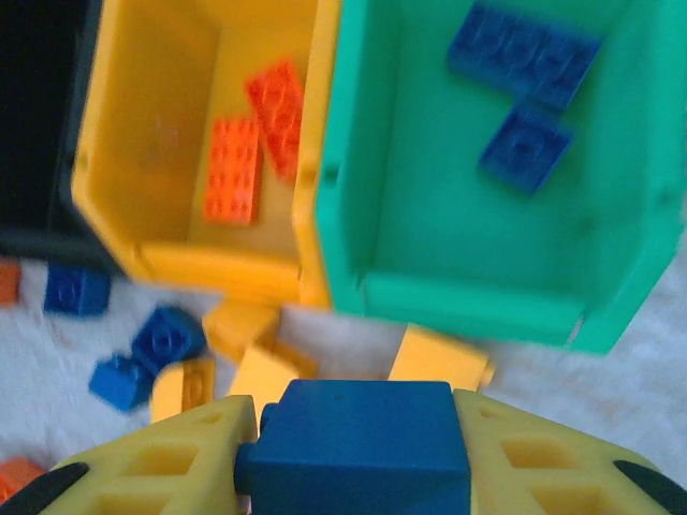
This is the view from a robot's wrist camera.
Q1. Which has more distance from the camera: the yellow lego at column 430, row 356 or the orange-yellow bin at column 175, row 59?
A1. orange-yellow bin

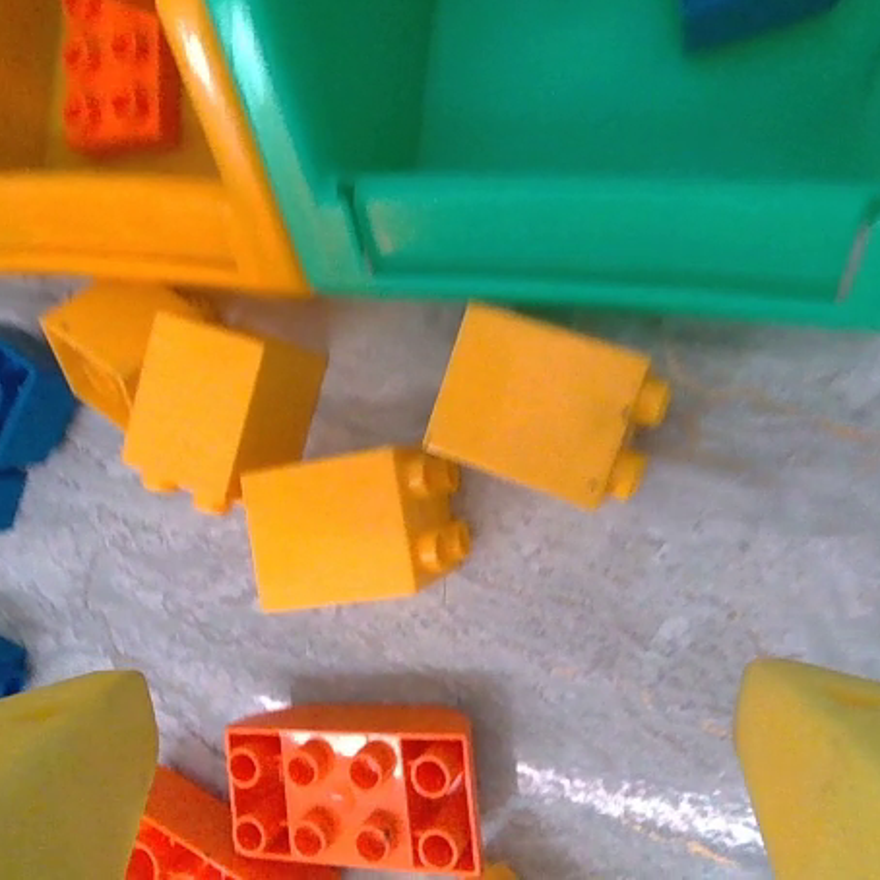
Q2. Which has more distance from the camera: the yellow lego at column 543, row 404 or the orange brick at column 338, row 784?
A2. orange brick

